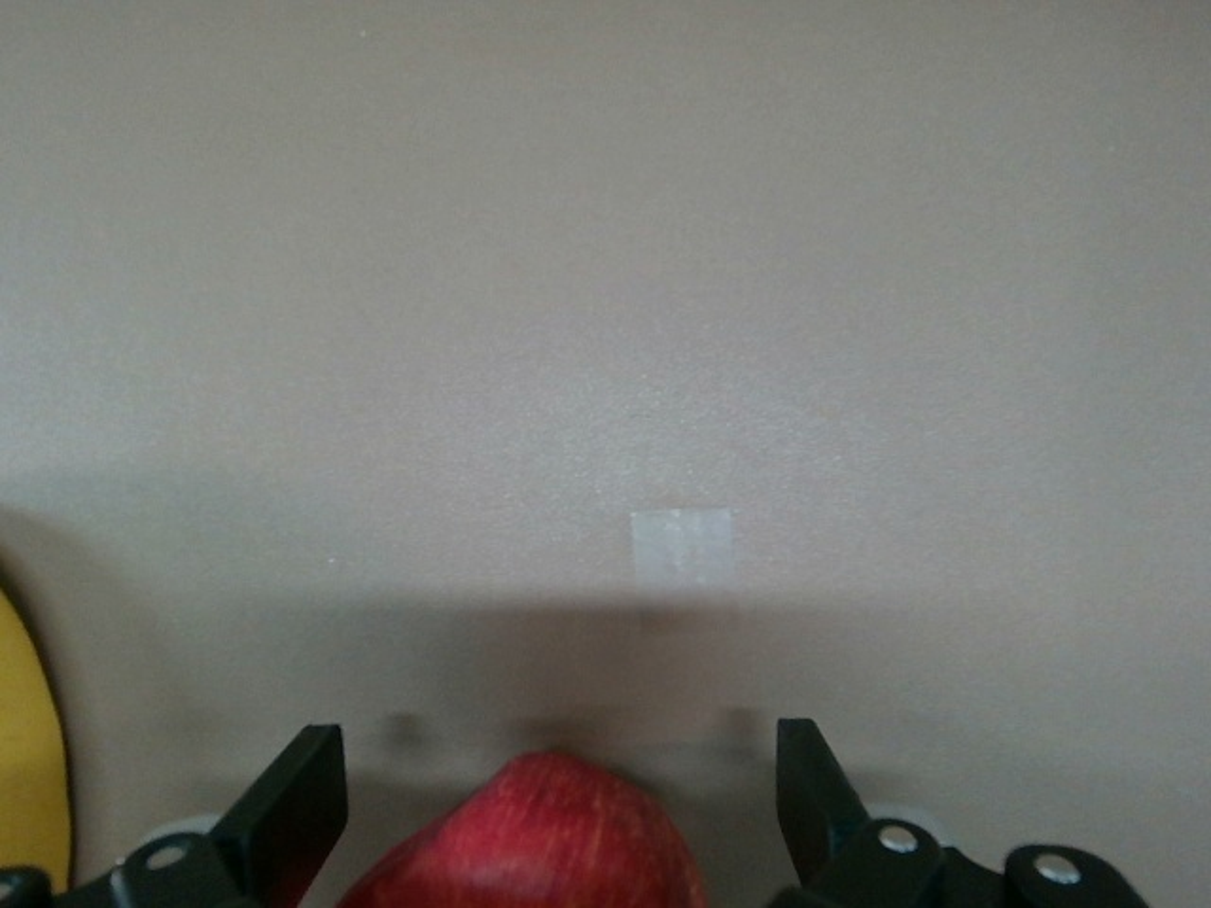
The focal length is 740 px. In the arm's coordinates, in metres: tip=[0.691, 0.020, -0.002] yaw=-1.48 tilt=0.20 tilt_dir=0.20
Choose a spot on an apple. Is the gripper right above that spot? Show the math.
Apple: at (540, 842)
Going straight down, the gripper lands at: (565, 739)
Error right in the image ≈ -0.002 m
Error up in the image ≈ -0.009 m
Image right, in the arm's axes = (cos(yaw), sin(yaw)) = (cos(-1.48), sin(-1.48)) = (0.091, -0.996)
Image up, in the arm's axes = (-sin(yaw), cos(yaw)) = (0.996, 0.091)
Move = error right × image right + error up × image up = -0.002 × (0.091, -0.996) + (-0.009) × (0.996, 0.091) = (-0.009, 0.001) m
Goal = tip + move = (0.691, 0.020) + (-0.009, 0.001) = (0.682, 0.021) m
Length of the move = √((-0.009)² + 0.001²) = 0.009 m
Lined up (within 0.02 m)? 0.009 < 0.02, so yes
